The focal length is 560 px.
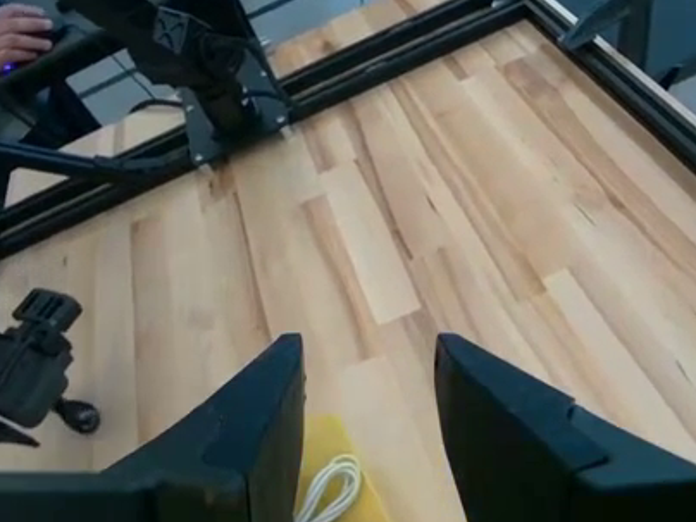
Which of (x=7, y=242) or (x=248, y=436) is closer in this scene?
(x=248, y=436)

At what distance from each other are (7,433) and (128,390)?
4.59 inches

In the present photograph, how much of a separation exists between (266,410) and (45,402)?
403 mm

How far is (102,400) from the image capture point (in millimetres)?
512

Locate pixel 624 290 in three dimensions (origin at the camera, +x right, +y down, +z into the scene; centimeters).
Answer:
(21.1, 2.2, 43.5)

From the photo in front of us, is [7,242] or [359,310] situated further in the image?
[7,242]

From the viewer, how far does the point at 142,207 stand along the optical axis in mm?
664

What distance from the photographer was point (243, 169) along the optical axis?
0.650m

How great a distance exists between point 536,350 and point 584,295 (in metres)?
0.061

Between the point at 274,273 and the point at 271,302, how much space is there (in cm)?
3.4

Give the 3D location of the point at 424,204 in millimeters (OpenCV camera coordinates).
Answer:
(73, -55, 541)

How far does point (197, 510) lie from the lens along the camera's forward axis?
39mm

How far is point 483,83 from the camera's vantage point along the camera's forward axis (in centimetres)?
61.8

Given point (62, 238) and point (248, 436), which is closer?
point (248, 436)

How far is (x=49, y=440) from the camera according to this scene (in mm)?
503

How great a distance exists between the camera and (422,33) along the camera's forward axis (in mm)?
689

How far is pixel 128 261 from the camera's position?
0.616 meters

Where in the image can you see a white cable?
(328,497)
